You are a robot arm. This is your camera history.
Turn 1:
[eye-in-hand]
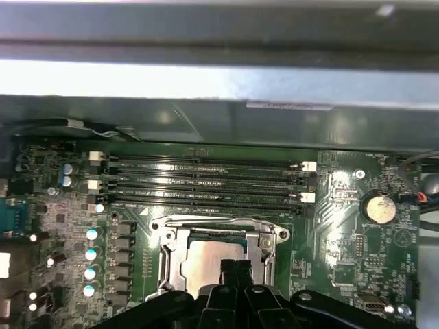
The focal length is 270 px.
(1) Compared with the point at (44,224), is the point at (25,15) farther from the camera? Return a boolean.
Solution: False
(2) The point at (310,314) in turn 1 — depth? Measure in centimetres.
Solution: Around 10.2 centimetres
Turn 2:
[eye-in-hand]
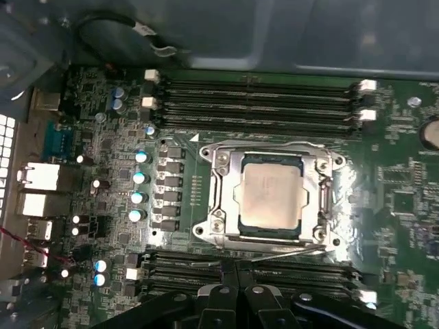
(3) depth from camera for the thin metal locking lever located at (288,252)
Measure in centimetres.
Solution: Around 18.3 centimetres
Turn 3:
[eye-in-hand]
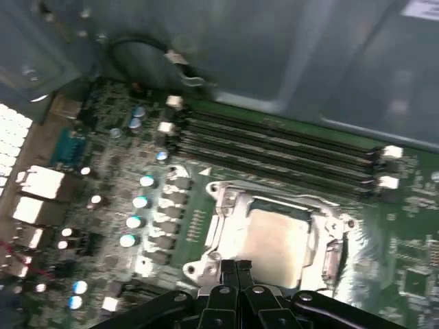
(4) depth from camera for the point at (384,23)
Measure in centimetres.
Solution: Around 10.3 centimetres
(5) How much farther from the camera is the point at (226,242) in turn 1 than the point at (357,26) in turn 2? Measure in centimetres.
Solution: 4.7 centimetres
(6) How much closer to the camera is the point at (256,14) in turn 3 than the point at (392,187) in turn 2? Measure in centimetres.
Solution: 6.9 centimetres
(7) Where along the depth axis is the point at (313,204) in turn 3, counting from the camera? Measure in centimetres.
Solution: Around 18.0 centimetres
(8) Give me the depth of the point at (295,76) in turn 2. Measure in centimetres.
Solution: Around 19.7 centimetres
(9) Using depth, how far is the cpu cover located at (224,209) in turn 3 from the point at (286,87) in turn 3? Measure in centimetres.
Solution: Around 8.6 centimetres
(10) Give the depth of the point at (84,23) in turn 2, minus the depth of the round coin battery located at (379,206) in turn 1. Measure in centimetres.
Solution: -3.4 centimetres
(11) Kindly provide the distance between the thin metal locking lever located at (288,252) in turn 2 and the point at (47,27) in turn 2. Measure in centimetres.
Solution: Around 19.9 centimetres
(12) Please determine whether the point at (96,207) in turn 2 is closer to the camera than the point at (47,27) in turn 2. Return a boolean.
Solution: False
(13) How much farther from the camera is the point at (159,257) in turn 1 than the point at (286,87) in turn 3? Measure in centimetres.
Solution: 3.5 centimetres
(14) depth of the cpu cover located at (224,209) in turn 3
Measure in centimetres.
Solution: Around 18.1 centimetres
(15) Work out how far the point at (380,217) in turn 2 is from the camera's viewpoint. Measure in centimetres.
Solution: Around 18.5 centimetres
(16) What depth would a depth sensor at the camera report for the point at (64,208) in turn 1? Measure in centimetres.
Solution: Around 20.6 centimetres
